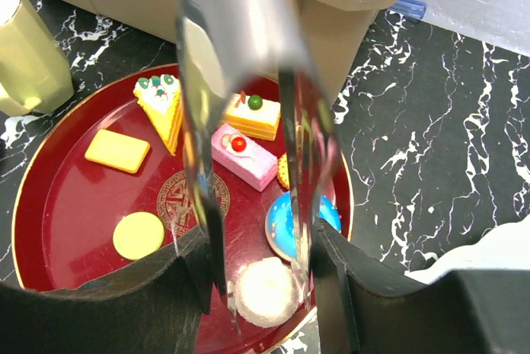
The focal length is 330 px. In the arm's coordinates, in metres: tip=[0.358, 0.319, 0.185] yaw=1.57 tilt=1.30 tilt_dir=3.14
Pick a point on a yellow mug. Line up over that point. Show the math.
Yellow mug: at (11, 59)
Going straight down, the gripper lands at: (265, 276)
Gap right in the picture ≈ -0.213 m
Gap up in the picture ≈ 0.167 m
Picture right, in the arm's axes = (cos(yaw), sin(yaw)) = (cos(1.57), sin(1.57)) = (0.001, 1.000)
Picture up, in the arm's axes = (-sin(yaw), cos(yaw)) = (-1.000, 0.001)
Move = gap right × picture right + gap up × picture up = -0.213 × (0.001, 1.000) + 0.167 × (-1.000, 0.001) = (-0.167, -0.213) m
Goal = tip + move = (0.358, 0.319) + (-0.167, -0.213) = (0.191, 0.106) m
Distance to move = √((-0.167)² + (-0.213)²) = 0.271 m
Lined up to begin with (within 0.02 m)? 0.271 ≥ 0.02, so no
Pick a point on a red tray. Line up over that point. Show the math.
Red tray: at (76, 196)
Going straight down, the gripper lands at: (265, 276)
Gap right in the picture ≈ -0.184 m
Gap up in the picture ≈ 0.079 m
Picture right, in the arm's axes = (cos(yaw), sin(yaw)) = (cos(1.57), sin(1.57)) = (0.001, 1.000)
Picture up, in the arm's axes = (-sin(yaw), cos(yaw)) = (-1.000, 0.001)
Move = gap right × picture right + gap up × picture up = -0.184 × (0.001, 1.000) + 0.079 × (-1.000, 0.001) = (-0.079, -0.184) m
Goal = tip + move = (0.358, 0.319) + (-0.079, -0.184) = (0.279, 0.135) m
Distance to move = √((-0.079)² + (-0.184)²) = 0.200 m
Lined up to begin with (within 0.02 m)? 0.200 ≥ 0.02, so no
